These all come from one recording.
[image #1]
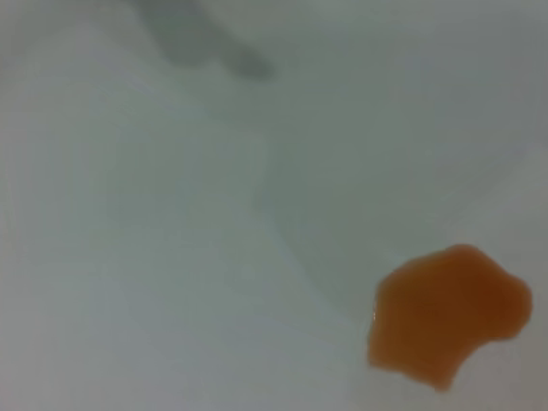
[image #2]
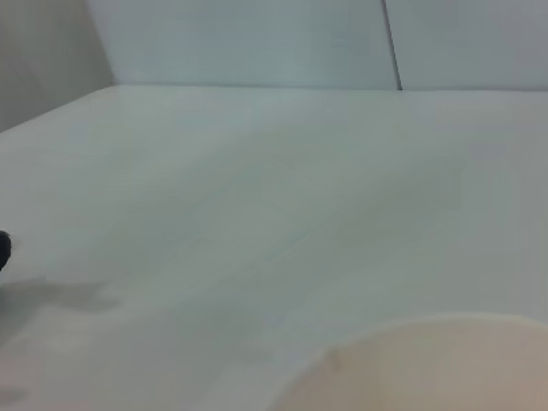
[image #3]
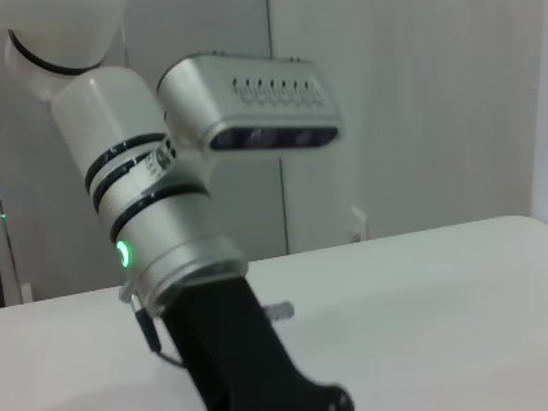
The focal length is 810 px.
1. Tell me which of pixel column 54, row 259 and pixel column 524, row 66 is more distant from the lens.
Pixel column 54, row 259
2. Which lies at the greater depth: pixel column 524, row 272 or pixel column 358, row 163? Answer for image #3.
Pixel column 358, row 163
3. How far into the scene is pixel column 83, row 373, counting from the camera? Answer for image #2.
Roughly 35.3 centimeters
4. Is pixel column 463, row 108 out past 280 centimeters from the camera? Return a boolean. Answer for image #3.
False
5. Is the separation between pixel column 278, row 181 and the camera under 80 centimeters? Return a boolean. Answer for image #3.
False
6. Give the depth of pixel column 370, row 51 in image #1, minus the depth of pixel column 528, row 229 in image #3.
-49.7 centimeters
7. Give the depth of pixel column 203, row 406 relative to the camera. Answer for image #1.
Roughly 24.4 centimeters
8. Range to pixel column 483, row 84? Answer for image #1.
Roughly 28.9 centimeters
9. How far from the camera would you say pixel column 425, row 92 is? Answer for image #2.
Roughly 57.0 centimeters
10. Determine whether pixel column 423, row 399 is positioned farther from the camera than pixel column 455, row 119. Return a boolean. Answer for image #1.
False
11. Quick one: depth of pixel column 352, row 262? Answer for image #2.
Roughly 38.3 centimeters
